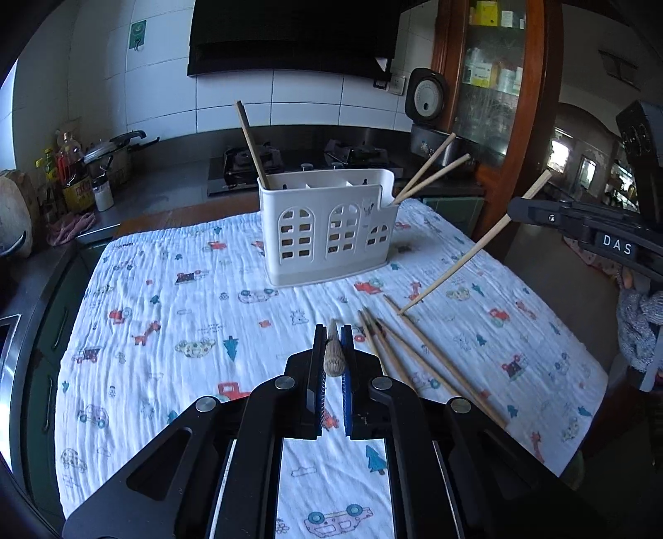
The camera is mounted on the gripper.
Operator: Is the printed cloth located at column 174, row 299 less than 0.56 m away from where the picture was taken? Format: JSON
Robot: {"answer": true}
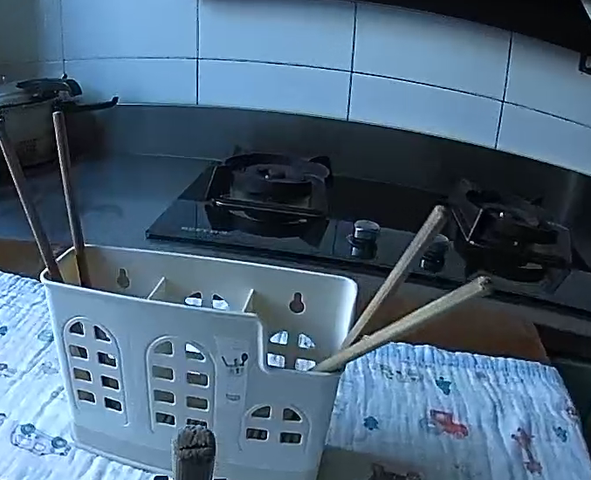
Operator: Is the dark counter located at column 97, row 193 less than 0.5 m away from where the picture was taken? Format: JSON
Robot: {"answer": false}
